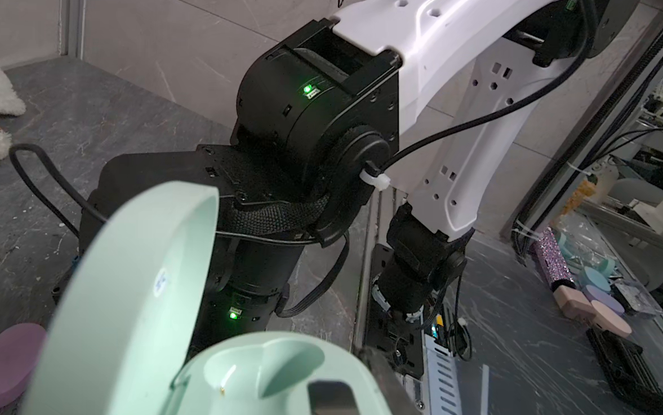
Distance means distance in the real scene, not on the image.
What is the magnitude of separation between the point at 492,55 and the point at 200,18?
23.34 inches

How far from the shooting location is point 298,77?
0.617ft

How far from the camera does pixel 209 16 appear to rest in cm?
70.1

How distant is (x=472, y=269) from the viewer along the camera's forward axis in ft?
2.285

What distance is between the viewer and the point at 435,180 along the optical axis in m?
0.422

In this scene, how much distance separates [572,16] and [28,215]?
562 millimetres

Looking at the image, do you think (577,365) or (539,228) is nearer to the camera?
(577,365)

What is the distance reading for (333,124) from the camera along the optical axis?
173 millimetres

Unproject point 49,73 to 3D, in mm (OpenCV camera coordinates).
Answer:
(-544, -242, 640)

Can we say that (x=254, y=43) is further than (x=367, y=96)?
Yes

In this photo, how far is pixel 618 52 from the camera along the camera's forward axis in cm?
64.9

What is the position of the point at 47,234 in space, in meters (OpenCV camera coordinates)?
(-0.325, 0.029, 0.397)

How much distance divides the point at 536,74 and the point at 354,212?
22.3 centimetres

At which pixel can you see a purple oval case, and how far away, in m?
(5,374), 0.272 m

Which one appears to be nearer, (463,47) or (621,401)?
(463,47)

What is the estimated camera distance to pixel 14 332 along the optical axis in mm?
294

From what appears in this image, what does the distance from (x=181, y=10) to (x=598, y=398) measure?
0.893m

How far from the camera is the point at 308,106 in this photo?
180 mm
